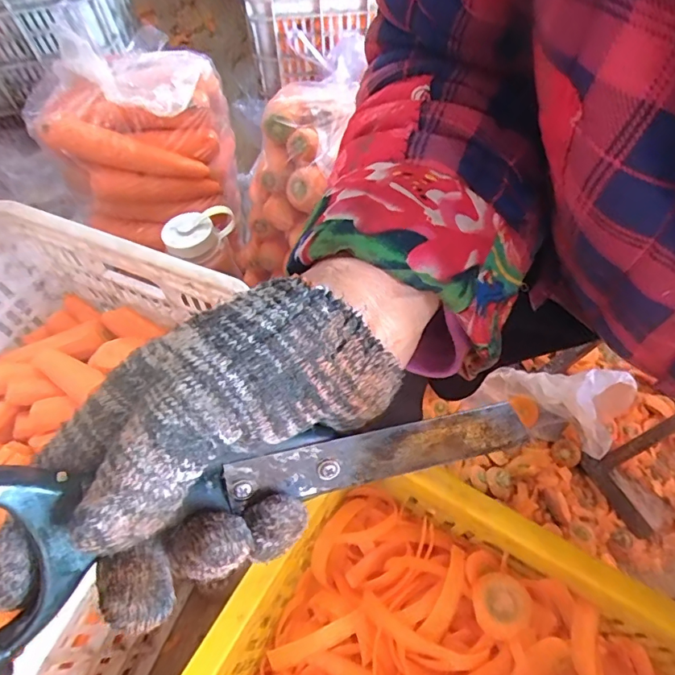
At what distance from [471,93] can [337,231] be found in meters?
0.120

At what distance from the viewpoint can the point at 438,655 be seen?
36.2cm

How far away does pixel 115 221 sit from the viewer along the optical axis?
0.683 metres

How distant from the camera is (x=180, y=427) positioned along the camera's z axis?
0.134 metres

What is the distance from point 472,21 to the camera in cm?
22.0

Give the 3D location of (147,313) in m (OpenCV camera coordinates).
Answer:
(-0.241, -0.030, 0.610)

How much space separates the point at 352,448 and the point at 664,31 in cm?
15.8

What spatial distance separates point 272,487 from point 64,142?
58.8 cm

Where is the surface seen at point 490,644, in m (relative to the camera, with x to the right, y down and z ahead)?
(0.114, 0.229, 0.359)

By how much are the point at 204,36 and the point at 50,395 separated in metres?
1.103

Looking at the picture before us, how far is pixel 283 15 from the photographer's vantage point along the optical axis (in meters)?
0.832

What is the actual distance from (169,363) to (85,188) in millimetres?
599

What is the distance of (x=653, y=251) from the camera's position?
7.13 inches

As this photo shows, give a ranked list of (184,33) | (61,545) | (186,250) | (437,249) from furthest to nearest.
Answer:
(184,33) → (186,250) → (437,249) → (61,545)

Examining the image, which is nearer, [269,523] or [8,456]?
[269,523]

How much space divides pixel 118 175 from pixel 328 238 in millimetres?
566

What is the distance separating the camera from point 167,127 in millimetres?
646

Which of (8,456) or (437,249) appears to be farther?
(8,456)

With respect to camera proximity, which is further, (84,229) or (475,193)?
(84,229)

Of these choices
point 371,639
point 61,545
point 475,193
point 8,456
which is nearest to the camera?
point 61,545

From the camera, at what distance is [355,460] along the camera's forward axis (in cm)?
17.3

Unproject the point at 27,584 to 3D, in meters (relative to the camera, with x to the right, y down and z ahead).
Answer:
(-0.096, 0.076, 0.149)

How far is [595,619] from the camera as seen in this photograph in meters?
0.359
